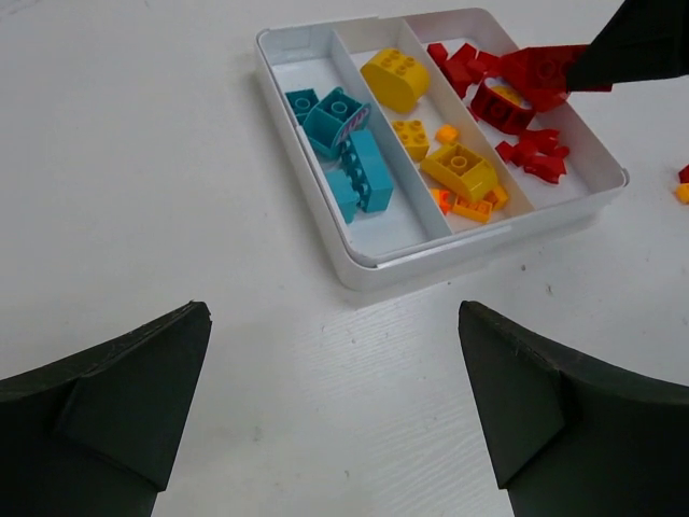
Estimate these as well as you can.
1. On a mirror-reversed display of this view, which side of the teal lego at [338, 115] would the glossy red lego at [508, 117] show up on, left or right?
Left.
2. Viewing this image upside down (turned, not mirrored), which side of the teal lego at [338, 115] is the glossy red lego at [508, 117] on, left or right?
Left.
